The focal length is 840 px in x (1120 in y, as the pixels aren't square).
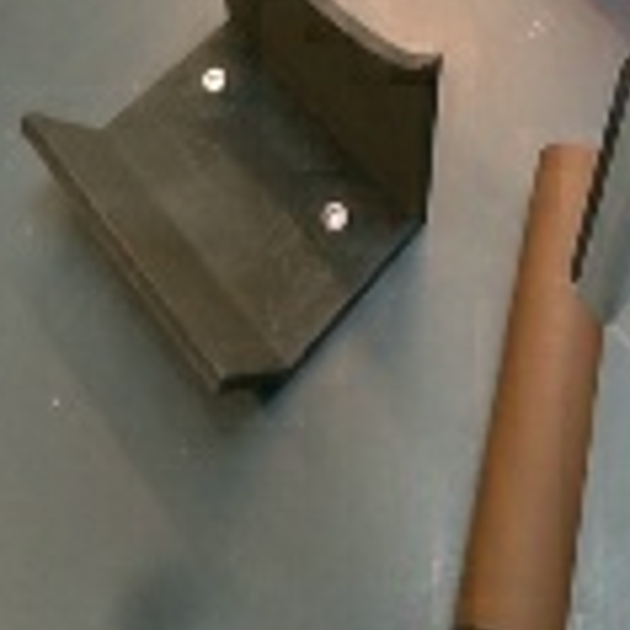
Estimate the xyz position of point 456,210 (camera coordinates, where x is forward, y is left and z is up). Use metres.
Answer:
(0.342, -0.059, 0.033)

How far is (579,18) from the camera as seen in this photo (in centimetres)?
38.0

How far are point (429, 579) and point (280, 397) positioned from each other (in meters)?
0.073

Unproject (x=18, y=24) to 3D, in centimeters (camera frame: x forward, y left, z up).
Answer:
(39.2, 13.8, 10.3)

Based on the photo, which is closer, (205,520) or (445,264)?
(205,520)

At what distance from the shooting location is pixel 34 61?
382mm

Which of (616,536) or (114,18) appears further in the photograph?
(114,18)

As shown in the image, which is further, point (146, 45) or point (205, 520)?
point (146, 45)

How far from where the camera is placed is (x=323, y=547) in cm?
29.3

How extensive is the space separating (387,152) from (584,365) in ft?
0.317

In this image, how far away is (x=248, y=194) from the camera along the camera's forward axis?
0.341 metres

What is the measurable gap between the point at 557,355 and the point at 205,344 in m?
0.122

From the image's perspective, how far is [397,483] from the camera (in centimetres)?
30.0

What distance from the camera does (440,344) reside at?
319 millimetres

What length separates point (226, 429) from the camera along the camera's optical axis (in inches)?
12.23

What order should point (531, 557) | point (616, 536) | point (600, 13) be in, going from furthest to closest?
point (600, 13) → point (616, 536) → point (531, 557)

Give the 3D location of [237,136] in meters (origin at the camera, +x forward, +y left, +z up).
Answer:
(0.352, 0.032, 0.057)

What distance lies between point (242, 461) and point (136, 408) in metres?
0.043

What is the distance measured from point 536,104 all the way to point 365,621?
0.185m

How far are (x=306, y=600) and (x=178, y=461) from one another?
6.0cm

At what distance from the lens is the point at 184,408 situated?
0.314m

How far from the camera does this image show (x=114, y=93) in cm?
37.3

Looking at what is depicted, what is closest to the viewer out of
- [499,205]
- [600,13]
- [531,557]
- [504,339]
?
[531,557]
